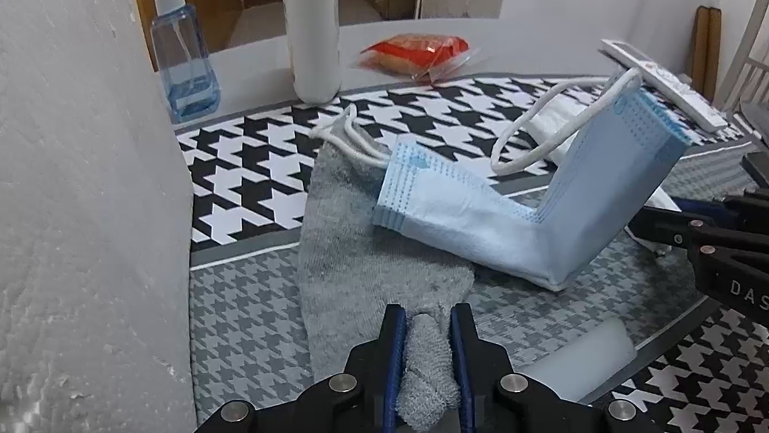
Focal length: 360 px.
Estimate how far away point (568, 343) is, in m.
0.138
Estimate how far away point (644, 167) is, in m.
0.105
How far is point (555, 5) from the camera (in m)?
1.163
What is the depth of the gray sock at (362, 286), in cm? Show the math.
Physical span ≈ 6.9 cm
Edge pixels: (298, 278), (466, 300)
Span in pixels = √((466 - 298)² + (300 - 278)²) = 169 px
Depth = focal length · physical span / span in pixels = 360 · 6.9 / 169 = 14.7 cm
